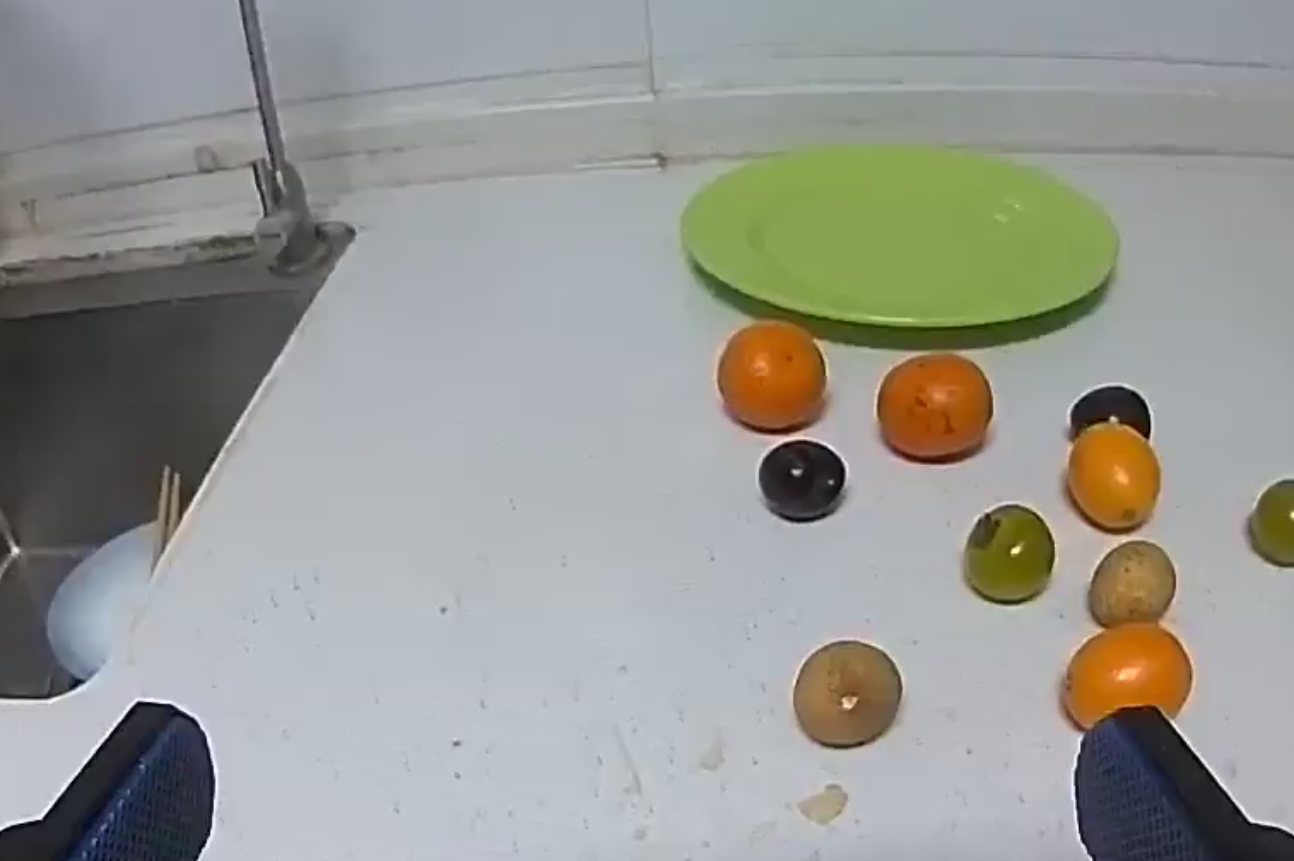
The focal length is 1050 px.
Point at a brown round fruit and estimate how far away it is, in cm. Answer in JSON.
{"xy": [850, 692], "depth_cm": 25.4}
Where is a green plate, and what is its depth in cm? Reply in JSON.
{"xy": [860, 231], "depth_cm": 52.0}
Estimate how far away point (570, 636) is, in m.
0.305
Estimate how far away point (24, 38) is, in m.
0.597
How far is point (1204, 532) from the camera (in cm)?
31.7
